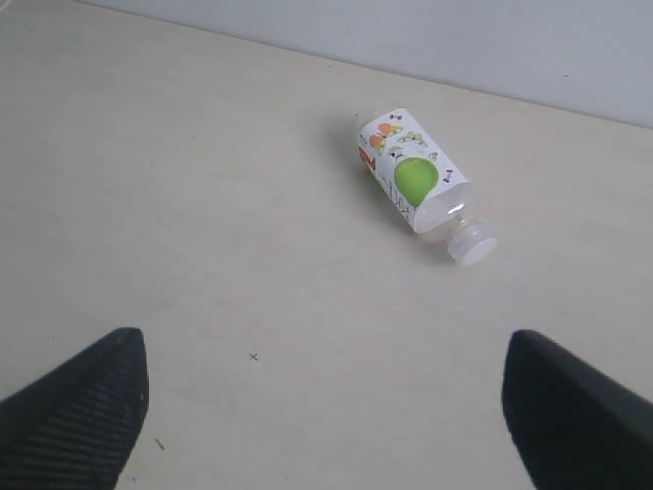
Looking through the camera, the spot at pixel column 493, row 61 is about 557 mm away.
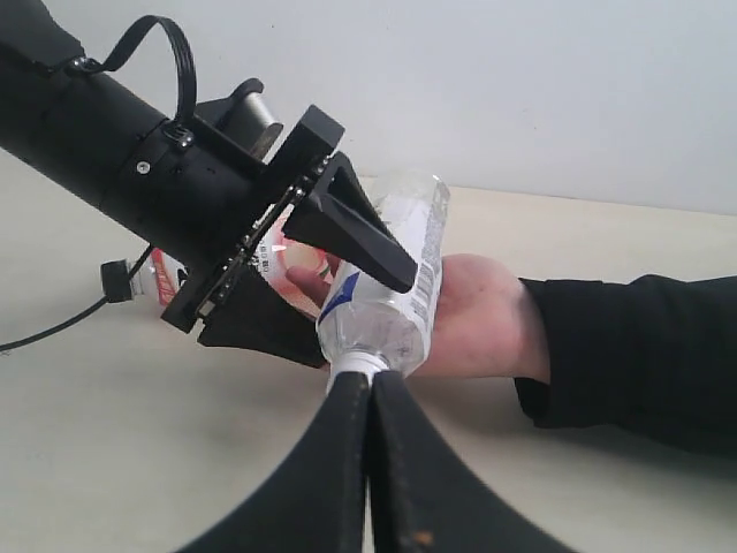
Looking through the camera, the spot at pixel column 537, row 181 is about 676 mm away.
